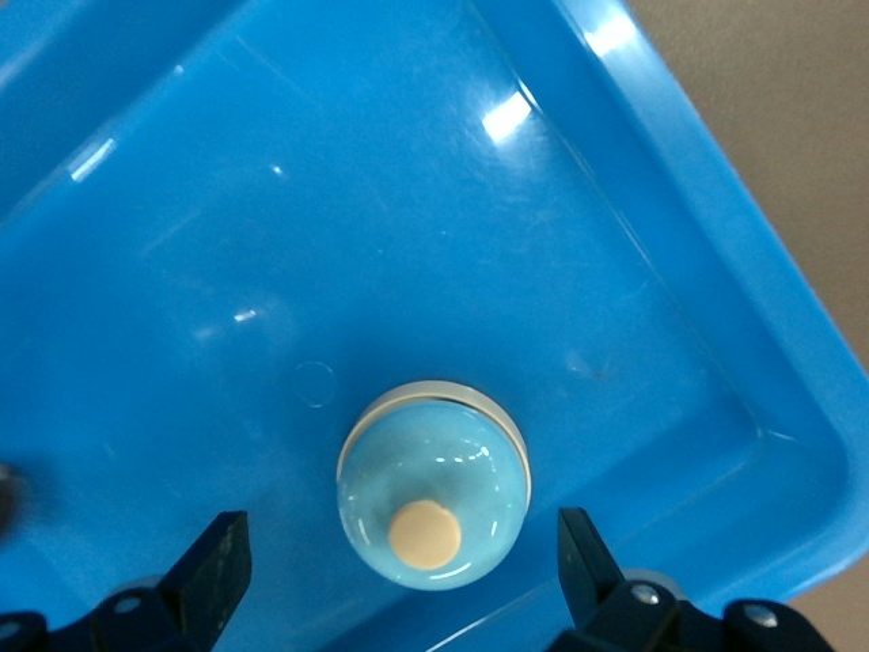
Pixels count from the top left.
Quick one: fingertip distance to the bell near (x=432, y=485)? 3.3 cm.
